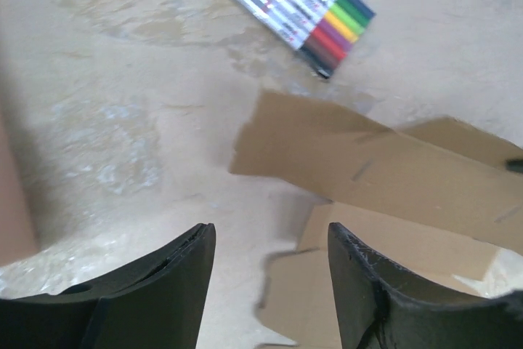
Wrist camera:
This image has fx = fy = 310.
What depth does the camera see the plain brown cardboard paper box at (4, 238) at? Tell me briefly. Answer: 8.7 inches from the camera.
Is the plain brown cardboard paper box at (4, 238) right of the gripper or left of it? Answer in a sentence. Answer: For the plain brown cardboard paper box at (4, 238), it's left.
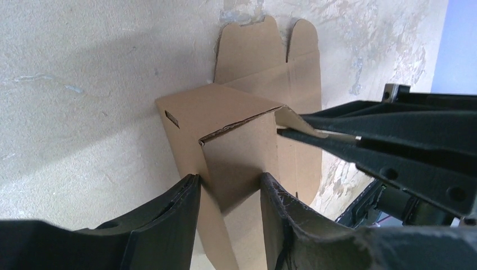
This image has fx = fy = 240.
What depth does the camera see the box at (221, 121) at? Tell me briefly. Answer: 5.2 inches from the camera.
